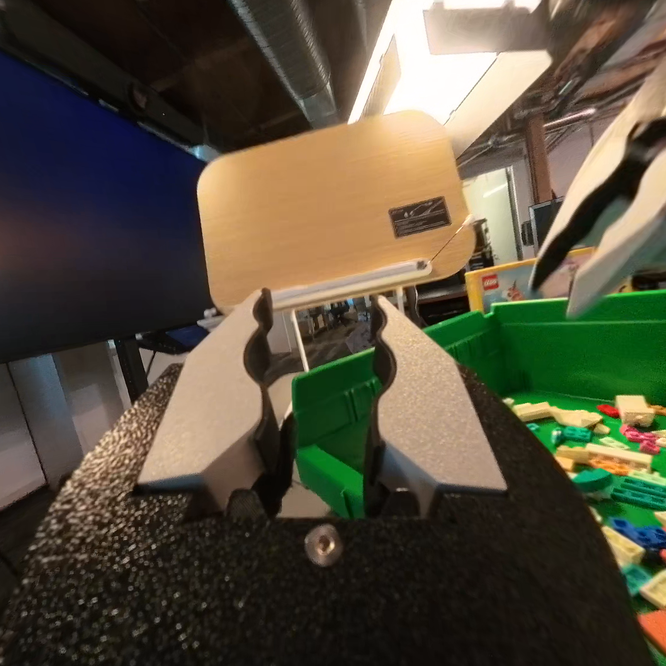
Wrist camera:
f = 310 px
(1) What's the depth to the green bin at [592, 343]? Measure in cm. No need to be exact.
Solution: 31 centimetres
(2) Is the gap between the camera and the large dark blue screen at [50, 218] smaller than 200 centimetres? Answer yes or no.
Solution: Yes
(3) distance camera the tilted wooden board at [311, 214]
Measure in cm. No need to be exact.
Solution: 41 centimetres
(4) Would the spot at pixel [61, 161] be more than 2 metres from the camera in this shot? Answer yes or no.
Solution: No
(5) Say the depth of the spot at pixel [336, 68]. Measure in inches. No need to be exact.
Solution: 121 inches
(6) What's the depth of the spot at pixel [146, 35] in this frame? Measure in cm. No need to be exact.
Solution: 236 centimetres
